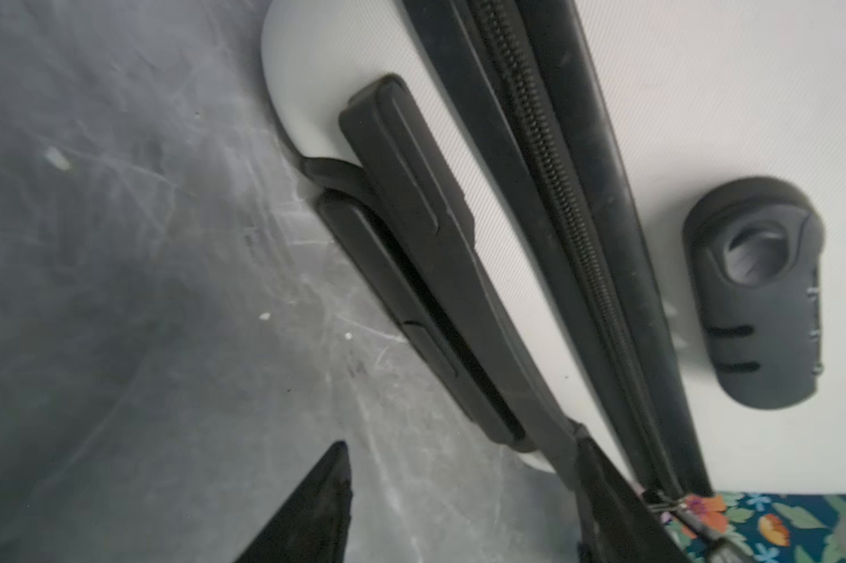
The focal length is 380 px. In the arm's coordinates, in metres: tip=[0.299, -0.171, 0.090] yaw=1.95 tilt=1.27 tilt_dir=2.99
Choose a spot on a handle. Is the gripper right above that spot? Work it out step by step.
Handle: pixel (416, 254)
Going straight down, the gripper lands at: (267, 467)
Gap right in the picture ≈ 0.010 m
Gap up in the picture ≈ 0.068 m
Picture right, in the arm's axes = (cos(yaw), sin(yaw)) = (cos(1.95), sin(1.95)) = (-0.370, 0.929)
Picture up, in the arm's axes = (-sin(yaw), cos(yaw)) = (-0.929, -0.370)
Move = gap right × picture right + gap up × picture up = 0.010 × (-0.370, 0.929) + 0.068 × (-0.929, -0.370) = (-0.067, -0.016) m
Goal = tip + move = (0.299, -0.171) + (-0.067, -0.016) = (0.232, -0.187) m
Distance to move = √((-0.067)² + (-0.016)²) = 0.069 m
Lined up (within 0.02 m)? 0.069 ≥ 0.02, so no
